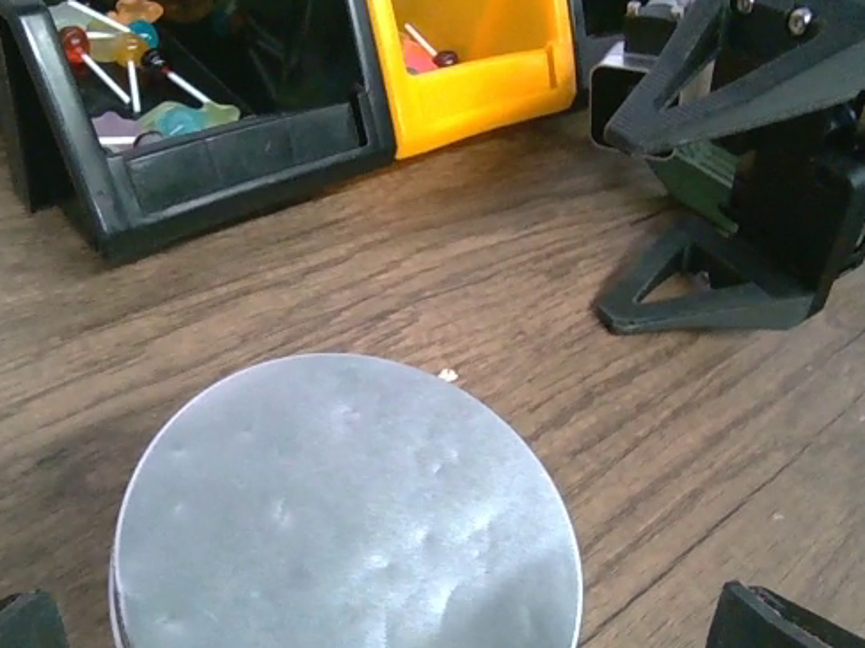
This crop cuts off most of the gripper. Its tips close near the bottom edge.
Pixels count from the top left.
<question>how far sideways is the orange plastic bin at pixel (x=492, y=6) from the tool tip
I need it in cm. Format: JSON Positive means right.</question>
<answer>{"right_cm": 5.2}</answer>
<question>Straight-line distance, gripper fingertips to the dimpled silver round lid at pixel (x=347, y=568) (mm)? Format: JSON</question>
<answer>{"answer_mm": 22}</answer>
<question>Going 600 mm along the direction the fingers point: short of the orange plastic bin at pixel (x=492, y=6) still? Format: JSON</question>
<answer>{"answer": false}</answer>
